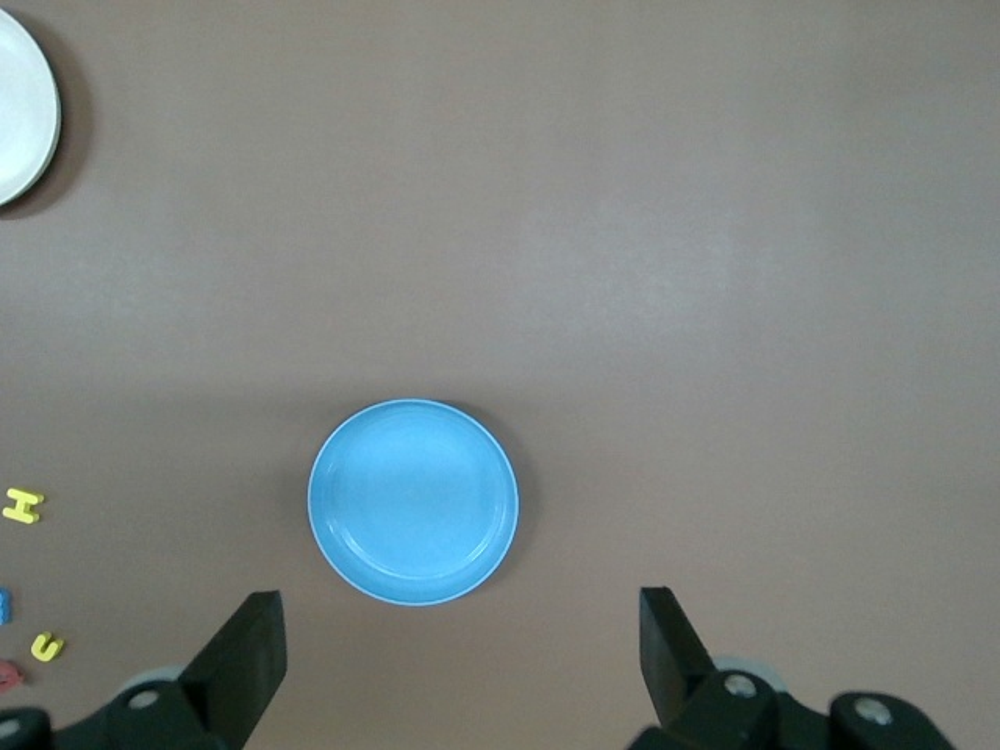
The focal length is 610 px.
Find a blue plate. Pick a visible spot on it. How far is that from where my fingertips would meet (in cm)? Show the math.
Where the fingertips would meet: pixel (463, 597), depth ~ 16.4 cm
Blue plate: pixel (411, 483), depth ~ 58.1 cm
Forward = object depth - fingertip depth = 58.1 - 16.4 = 41.7 cm
Right of the fingertips ~ -7.8 cm
Down from the fingertips ~ 4.2 cm
Straight-line distance = sqrt(forward**2 + right**2 + down**2) = sqrt(41.7**2 + (-7.8)**2 + 4.2**2) = 42.6 cm
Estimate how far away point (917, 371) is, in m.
0.557
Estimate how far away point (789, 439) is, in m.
0.567
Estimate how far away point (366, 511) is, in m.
0.584
